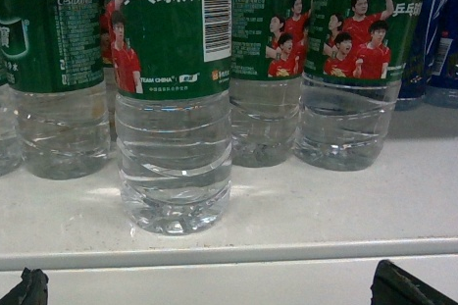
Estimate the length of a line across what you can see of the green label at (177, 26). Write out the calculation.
Physical size ≈ 5.0 cm
Endpoints: (111, 26), (230, 26)
Size in the image = 230 - 111 = 119 px
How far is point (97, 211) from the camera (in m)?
0.233
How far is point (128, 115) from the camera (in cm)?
18.1
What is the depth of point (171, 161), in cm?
18.9
